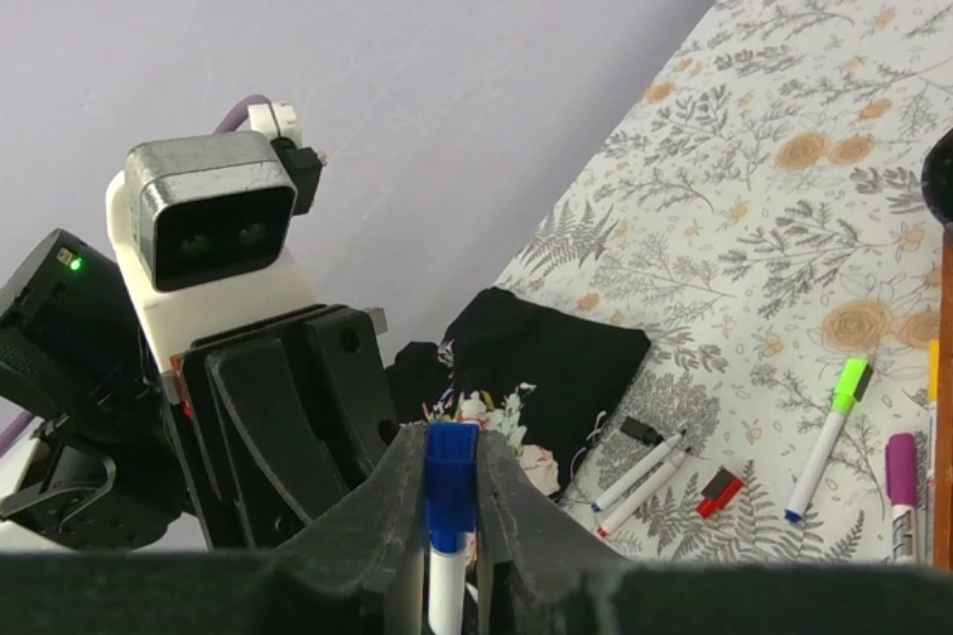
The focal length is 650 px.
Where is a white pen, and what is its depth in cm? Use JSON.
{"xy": [658, 453], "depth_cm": 45.9}
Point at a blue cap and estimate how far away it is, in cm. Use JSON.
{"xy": [451, 438], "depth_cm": 14.4}
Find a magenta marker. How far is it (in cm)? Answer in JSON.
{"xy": [901, 445], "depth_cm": 35.2}
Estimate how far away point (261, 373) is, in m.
0.194
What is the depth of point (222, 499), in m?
0.205
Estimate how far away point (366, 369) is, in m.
0.214
